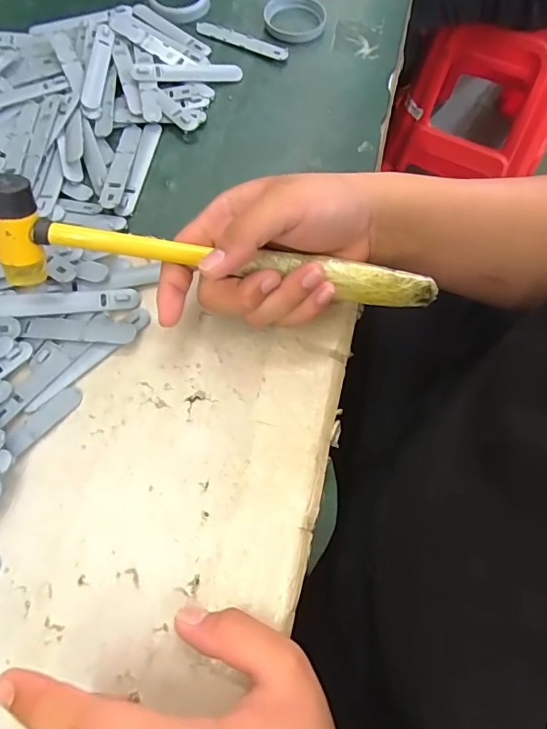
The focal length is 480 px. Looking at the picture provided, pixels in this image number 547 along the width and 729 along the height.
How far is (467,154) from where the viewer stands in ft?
3.393

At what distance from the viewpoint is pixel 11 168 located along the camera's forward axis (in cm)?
36.6

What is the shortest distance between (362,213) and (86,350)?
19.9 centimetres

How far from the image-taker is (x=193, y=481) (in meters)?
0.304

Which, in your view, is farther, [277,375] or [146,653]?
[277,375]

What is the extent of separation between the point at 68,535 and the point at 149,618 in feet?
0.213

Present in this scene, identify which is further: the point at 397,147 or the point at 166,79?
the point at 397,147

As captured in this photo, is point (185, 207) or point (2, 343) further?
point (185, 207)

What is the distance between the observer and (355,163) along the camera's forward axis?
0.383m

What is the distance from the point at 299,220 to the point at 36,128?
25.1 cm

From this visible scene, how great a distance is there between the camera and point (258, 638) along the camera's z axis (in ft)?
0.844

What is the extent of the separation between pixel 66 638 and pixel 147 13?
1.656ft

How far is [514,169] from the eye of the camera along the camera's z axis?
1.045m

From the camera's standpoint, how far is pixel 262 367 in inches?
12.83

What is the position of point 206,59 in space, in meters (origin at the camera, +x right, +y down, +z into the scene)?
(-0.059, -0.272, 0.411)

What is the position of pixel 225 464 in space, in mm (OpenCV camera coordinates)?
(-28, 60, 307)

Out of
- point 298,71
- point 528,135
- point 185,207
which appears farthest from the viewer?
point 528,135

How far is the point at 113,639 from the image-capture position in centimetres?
28.0

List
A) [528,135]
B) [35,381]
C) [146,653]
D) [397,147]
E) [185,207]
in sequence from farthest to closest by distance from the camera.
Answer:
[397,147] > [528,135] > [185,207] > [35,381] > [146,653]

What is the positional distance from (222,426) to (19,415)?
12.3cm

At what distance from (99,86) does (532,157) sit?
1012 millimetres

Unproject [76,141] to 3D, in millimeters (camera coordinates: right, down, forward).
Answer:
(-155, -177, 380)

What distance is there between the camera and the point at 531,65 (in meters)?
0.858
